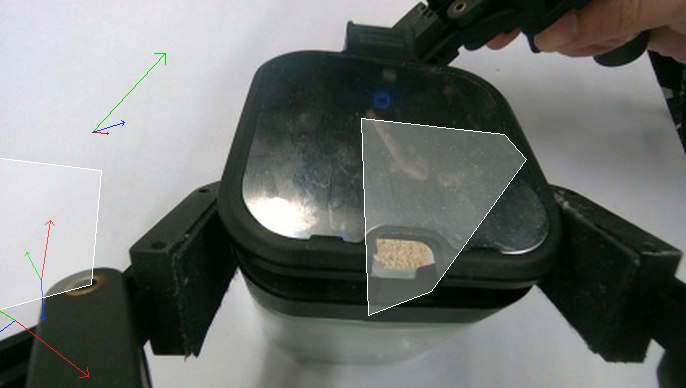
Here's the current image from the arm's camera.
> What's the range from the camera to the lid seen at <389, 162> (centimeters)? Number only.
7.7
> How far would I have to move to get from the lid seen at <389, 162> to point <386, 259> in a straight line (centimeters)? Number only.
2.2
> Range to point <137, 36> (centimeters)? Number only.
23.7
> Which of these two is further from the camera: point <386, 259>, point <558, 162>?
point <558, 162>
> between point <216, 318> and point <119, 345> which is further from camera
point <216, 318>
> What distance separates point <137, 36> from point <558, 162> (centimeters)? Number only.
28.7
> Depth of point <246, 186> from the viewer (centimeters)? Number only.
7.0
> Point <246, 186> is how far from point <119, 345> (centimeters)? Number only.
3.3
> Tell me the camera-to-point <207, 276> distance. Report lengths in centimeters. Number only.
7.9
